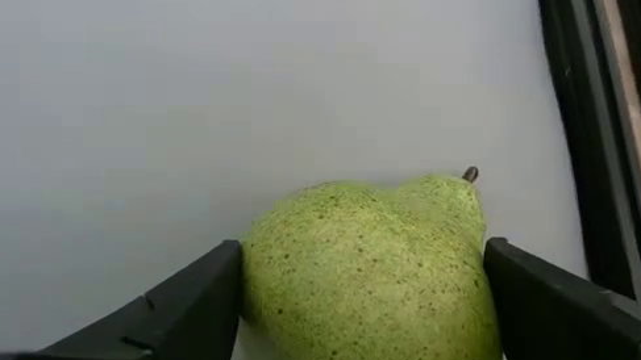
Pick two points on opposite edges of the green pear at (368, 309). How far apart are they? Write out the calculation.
True span ≈ 5.4 cm
Edge pixels: (243, 322), (491, 298)
Apparent span = √((491 − 243)² + (322 − 298)²) = 249 px
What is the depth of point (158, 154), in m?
0.148
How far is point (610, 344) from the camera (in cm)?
6.4
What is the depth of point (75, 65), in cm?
14.7
